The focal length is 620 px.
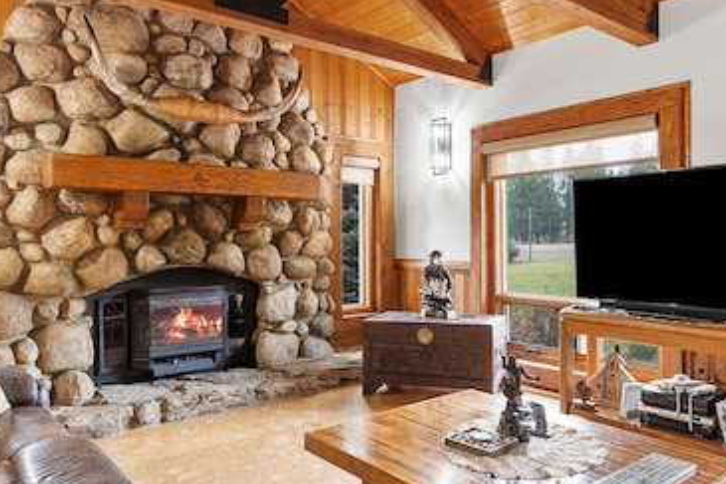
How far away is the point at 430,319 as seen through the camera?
438cm

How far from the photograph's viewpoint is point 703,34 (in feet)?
11.4

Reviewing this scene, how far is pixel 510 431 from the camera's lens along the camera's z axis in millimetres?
2310

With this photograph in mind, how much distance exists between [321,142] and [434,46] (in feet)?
4.04

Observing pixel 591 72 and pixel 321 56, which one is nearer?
pixel 591 72

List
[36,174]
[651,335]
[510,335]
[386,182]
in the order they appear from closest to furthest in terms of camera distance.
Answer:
[651,335], [36,174], [510,335], [386,182]

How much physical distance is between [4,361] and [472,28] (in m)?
3.84

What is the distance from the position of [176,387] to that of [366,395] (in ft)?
4.22

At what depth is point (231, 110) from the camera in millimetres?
4526

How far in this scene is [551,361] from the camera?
4.62m

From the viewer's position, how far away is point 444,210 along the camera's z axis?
5.39 m

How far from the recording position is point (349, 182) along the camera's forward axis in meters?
5.69

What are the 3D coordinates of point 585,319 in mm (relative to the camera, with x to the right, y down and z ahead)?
(1319, 458, 3563)

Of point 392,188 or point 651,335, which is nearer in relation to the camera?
point 651,335

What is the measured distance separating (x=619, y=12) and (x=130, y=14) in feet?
10.4

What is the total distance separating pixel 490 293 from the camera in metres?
5.02

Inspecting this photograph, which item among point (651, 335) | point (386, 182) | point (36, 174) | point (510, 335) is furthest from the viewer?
point (386, 182)

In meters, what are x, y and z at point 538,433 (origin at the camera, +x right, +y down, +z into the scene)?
(0.68, 0.74, 2.36)

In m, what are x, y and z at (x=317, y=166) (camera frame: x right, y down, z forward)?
(-0.36, -0.62, 5.19)

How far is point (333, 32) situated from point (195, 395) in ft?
8.20

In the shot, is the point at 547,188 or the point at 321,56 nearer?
the point at 547,188

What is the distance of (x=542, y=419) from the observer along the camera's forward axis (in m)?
2.39

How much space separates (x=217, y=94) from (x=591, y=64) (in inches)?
105
